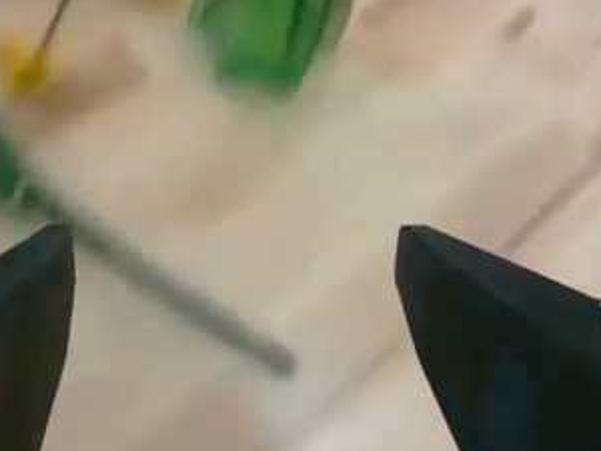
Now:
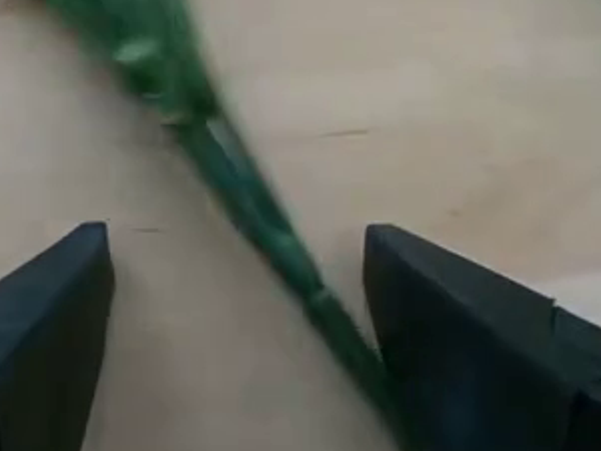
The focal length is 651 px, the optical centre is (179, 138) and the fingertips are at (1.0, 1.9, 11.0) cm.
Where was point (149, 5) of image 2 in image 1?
[11, 166]
